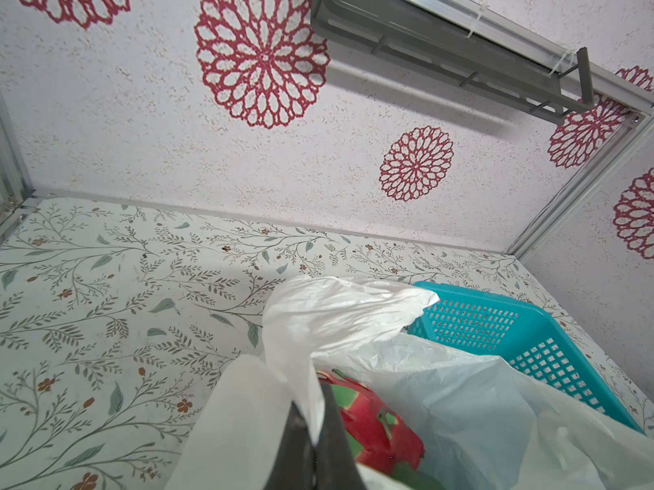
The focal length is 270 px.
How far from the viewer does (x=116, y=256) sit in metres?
0.405

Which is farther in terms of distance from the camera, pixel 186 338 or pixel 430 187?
pixel 430 187

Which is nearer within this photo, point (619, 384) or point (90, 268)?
point (90, 268)

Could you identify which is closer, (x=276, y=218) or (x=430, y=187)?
(x=276, y=218)

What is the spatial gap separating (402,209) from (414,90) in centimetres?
25.8

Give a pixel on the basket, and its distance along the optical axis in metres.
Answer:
(542, 335), 0.459 metres

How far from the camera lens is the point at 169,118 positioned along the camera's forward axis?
0.453 meters

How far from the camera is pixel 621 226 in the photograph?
26.46 inches

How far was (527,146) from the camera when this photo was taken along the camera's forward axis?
654 mm

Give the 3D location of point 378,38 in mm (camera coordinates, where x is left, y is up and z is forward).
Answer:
(-67, 258, 367)

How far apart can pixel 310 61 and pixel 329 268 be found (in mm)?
340

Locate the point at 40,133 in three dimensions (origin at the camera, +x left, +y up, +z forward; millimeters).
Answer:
(467, 170, 424)

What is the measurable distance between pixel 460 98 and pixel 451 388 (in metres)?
0.504

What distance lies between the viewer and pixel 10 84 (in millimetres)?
378

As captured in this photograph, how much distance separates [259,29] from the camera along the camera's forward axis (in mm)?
410

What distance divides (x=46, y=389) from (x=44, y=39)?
0.428m

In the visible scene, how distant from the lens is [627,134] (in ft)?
2.167

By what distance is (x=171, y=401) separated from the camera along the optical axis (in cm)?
29.9
